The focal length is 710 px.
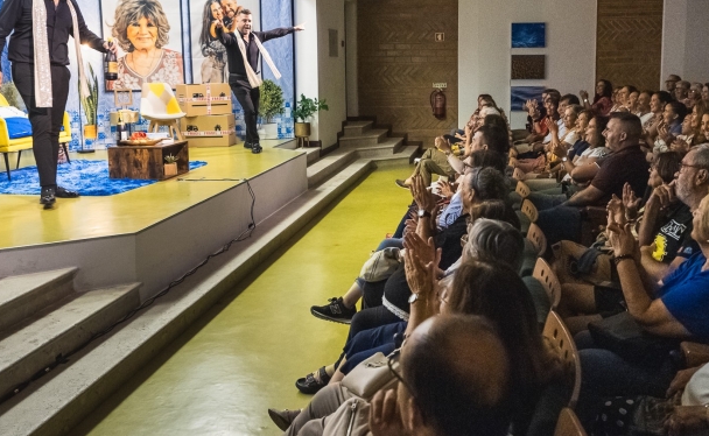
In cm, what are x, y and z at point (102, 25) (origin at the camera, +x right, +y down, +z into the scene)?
(-332, -255, 952)

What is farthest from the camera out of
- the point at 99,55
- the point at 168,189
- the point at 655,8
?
the point at 655,8

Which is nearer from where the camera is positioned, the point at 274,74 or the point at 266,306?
the point at 266,306

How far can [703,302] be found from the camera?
2286 millimetres

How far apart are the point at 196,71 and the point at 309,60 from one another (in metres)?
1.65

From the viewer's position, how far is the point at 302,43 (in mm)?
10658

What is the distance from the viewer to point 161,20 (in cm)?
990

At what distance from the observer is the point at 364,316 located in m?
3.25

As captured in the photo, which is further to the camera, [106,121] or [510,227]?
[106,121]

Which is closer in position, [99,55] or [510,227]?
[510,227]

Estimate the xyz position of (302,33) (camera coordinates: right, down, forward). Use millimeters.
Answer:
(-774, -2770, 10645)

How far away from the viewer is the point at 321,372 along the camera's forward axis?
11.5 ft

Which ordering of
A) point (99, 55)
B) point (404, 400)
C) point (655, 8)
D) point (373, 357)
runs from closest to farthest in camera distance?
1. point (404, 400)
2. point (373, 357)
3. point (99, 55)
4. point (655, 8)

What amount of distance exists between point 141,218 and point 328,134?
6569 millimetres

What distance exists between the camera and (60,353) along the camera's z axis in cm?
366

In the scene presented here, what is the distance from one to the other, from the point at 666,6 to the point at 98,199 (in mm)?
9367

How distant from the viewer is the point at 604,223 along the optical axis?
14.1ft

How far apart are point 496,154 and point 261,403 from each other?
1.91 meters

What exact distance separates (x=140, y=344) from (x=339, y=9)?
9.14 meters

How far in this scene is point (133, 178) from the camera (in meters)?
6.95

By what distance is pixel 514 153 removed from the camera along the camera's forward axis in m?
6.83

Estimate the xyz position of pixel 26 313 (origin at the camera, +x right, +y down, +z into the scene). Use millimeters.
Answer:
(-1724, 497, 3883)

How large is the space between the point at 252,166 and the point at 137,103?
3.23 m
